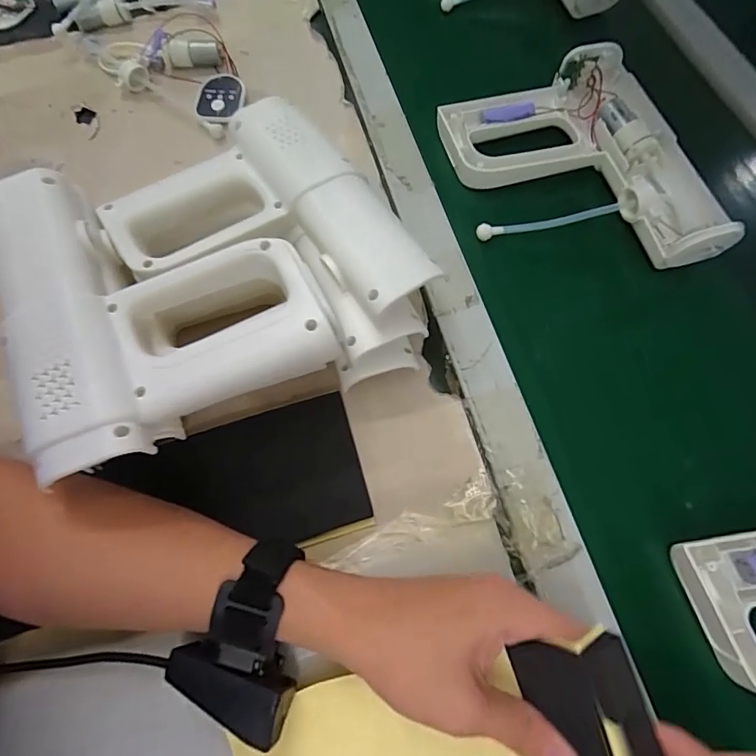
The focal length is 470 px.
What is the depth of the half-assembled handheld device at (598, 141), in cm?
40.9
